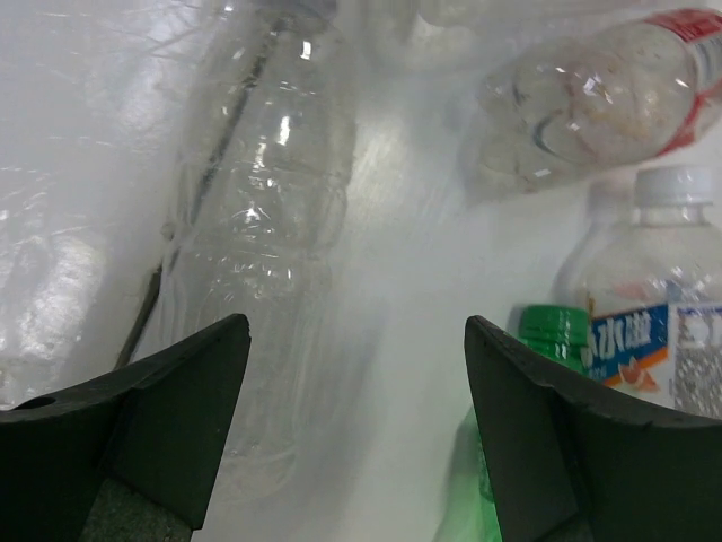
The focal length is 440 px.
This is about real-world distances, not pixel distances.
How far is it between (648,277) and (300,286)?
157 mm

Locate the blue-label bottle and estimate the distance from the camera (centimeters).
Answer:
(649, 339), 19.2 centimeters

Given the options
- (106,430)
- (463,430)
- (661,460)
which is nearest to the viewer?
(661,460)

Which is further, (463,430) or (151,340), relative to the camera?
(463,430)

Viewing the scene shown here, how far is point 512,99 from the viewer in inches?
7.26

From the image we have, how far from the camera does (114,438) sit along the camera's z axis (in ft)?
0.24

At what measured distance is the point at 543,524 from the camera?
0.08 meters

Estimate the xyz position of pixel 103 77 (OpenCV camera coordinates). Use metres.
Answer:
(-0.110, -0.078, 0.180)

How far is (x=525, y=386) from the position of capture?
0.299 feet

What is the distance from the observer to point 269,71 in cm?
19.4

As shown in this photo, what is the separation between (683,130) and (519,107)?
70mm

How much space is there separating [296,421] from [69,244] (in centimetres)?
12.8

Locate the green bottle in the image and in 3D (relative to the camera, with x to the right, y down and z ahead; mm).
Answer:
(552, 330), at (87, 30, 212)

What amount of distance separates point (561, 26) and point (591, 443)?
21.9 cm

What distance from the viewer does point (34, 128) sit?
0.18 meters

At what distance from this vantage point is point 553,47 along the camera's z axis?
178 mm

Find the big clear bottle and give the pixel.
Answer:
[262,226]

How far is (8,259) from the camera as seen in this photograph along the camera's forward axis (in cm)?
18.1

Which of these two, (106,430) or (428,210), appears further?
(428,210)

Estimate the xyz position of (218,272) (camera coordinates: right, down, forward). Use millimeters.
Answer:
(-69, 2, 200)
